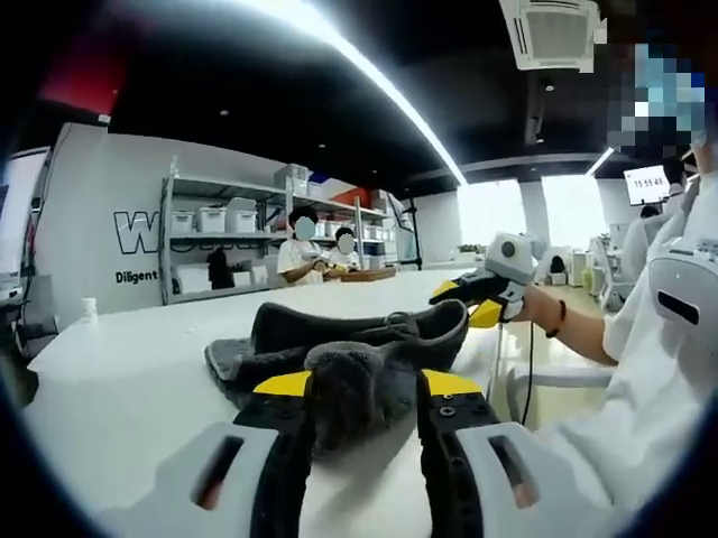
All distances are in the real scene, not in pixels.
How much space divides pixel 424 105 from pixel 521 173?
3.487 meters

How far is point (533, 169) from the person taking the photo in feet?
13.554

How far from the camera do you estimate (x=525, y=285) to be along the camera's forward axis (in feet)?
0.925

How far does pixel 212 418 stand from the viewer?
0.150 metres

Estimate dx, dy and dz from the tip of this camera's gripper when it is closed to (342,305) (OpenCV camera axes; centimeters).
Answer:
(-5.9, 6.4, 59.1)

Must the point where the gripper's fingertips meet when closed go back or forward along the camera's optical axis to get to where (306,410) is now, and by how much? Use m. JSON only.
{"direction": "back", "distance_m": 0.049}

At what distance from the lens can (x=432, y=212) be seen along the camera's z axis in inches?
239.43

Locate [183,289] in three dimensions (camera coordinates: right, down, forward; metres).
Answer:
(-1.689, 0.205, 1.755)

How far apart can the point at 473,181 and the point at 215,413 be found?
20.922ft

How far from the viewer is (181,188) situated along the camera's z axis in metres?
1.835

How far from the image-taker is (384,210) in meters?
5.302

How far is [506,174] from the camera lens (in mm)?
4654

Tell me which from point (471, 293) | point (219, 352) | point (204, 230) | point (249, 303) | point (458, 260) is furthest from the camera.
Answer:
point (458, 260)

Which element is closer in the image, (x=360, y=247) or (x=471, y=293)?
(x=471, y=293)

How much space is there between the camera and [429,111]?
2.737 metres

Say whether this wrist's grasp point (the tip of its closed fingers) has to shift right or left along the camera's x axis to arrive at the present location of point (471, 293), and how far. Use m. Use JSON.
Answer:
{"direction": "right", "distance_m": 0.149}

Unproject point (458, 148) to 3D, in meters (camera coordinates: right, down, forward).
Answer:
(1.812, -2.276, 3.847)

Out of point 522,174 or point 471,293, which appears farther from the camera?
point 522,174

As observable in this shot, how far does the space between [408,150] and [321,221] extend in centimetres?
208.9

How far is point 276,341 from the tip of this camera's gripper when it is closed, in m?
0.120

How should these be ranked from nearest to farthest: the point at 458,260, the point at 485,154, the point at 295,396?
1. the point at 295,396
2. the point at 458,260
3. the point at 485,154

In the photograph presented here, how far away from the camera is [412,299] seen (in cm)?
71.1

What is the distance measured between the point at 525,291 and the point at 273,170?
12.128 feet

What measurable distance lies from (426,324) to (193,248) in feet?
9.433

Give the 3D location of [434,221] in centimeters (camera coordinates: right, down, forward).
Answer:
(191.2, -124.5, 605.8)

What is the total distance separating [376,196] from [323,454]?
18.531ft

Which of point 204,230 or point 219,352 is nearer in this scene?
point 219,352
